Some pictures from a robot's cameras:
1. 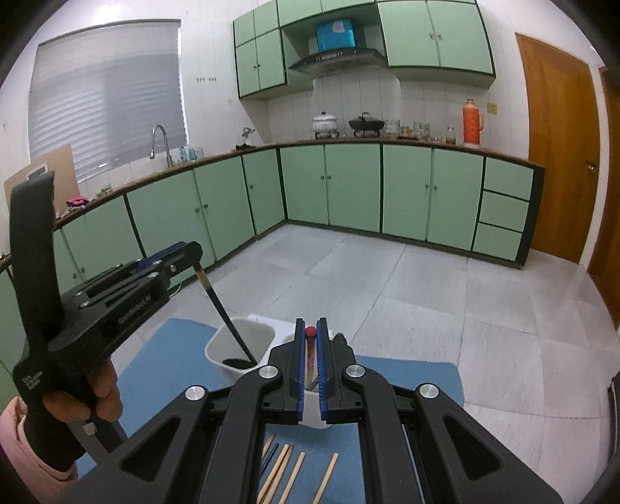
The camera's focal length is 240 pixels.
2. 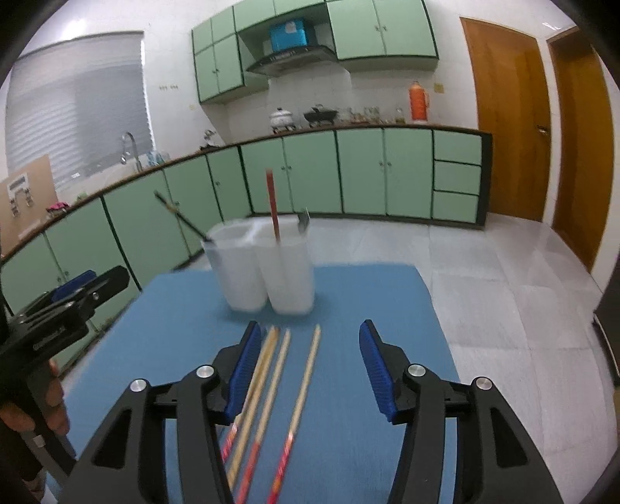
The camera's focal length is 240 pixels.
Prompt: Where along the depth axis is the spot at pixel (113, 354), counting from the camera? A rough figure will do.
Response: About 1 ft.

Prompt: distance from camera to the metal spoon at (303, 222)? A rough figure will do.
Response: I'd estimate 1 ft.

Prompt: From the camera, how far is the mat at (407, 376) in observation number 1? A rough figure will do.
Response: Estimated at 1 ft.

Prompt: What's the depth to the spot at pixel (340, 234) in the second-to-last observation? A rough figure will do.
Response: Depth: 6 ft.

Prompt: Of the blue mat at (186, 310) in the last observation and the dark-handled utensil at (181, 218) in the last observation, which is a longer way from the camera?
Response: The blue mat is farther.

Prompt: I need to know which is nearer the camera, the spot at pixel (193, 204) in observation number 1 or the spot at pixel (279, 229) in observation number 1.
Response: The spot at pixel (193, 204) in observation number 1.

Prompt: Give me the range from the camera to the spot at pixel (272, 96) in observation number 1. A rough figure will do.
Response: Approximately 7 ft.

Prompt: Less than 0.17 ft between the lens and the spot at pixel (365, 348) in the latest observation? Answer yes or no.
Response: No

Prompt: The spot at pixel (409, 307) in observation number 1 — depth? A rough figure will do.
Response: Close to 4 ft.

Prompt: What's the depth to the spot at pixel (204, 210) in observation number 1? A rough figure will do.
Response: I'd say 5 ft.

